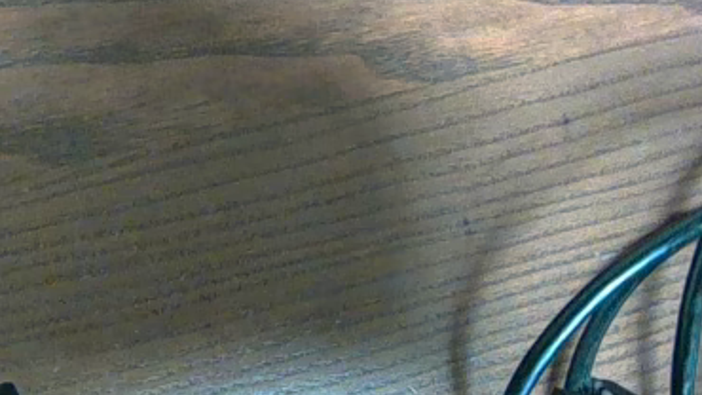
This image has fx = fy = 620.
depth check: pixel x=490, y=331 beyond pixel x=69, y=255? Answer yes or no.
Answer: yes
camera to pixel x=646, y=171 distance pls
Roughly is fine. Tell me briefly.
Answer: About 17 centimetres.
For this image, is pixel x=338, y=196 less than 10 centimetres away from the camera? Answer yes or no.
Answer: no
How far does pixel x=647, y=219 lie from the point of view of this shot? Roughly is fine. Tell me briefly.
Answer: Roughly 17 centimetres from the viewpoint.
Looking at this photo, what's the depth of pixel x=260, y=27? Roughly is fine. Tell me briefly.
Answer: Approximately 15 centimetres.
